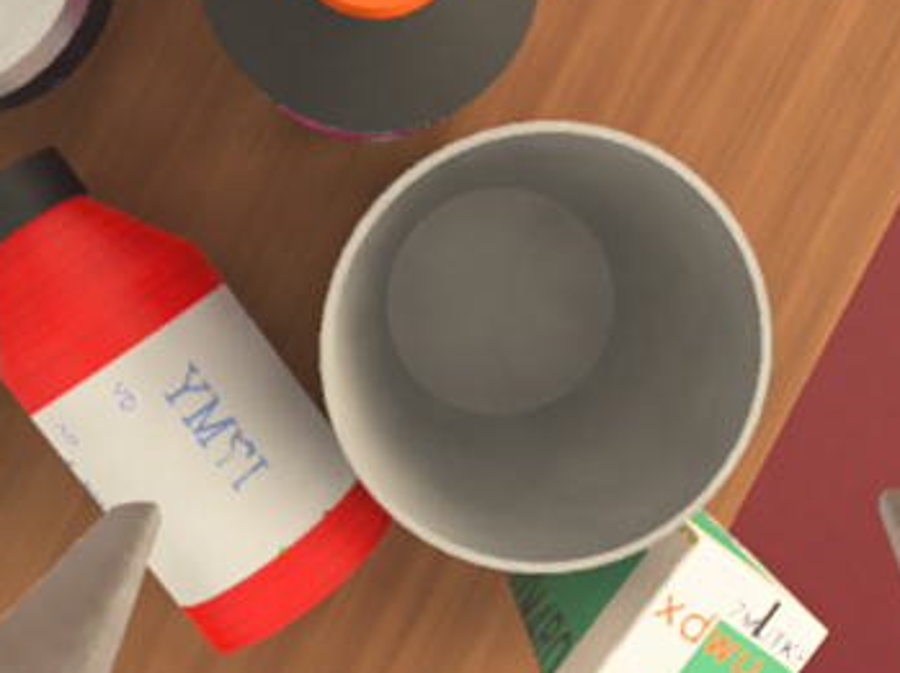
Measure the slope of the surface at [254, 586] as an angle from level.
9 degrees
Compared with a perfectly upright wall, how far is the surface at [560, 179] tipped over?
16 degrees
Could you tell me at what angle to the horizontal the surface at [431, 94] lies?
55 degrees
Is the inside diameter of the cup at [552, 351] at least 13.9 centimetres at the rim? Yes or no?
No
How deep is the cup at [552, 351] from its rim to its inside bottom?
9.3 centimetres
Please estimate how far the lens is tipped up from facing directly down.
9 degrees
